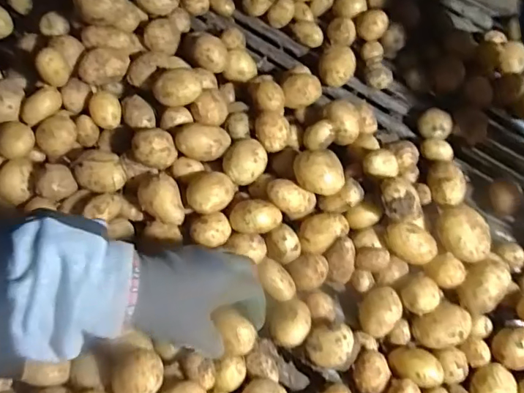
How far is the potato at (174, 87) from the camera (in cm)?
57.9
